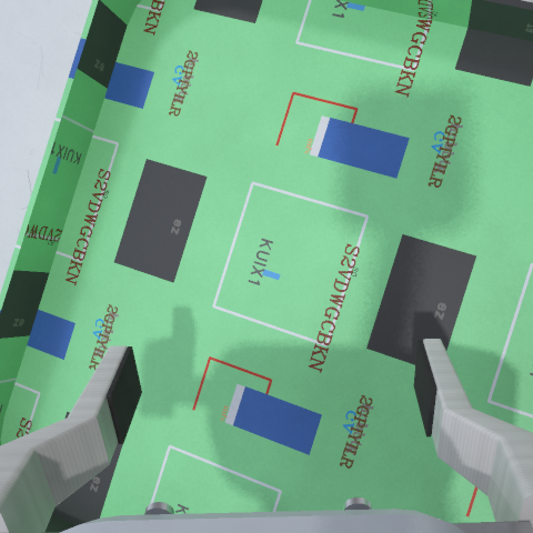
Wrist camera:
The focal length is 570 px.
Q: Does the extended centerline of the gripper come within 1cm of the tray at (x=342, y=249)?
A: no
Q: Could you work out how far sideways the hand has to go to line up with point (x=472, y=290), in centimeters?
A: 6.1 to the right
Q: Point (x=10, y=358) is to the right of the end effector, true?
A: no
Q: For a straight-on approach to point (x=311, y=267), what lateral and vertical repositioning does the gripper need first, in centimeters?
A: 1.0 to the right, then 0.6 up
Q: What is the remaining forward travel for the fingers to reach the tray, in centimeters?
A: 4.5
